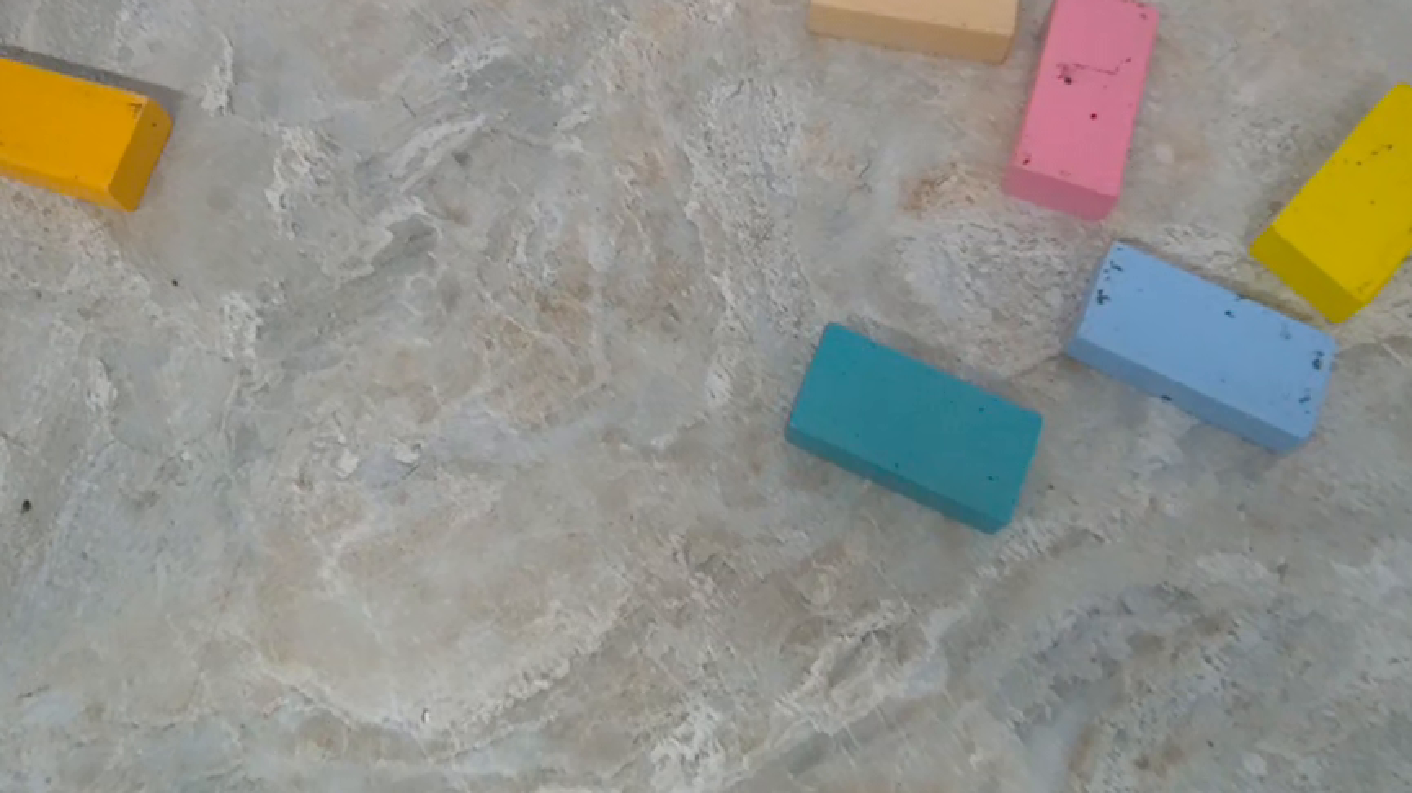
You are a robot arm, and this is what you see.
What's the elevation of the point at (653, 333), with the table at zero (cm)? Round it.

It's 0 centimeters up.

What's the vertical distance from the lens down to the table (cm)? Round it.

It's 29 centimeters up.

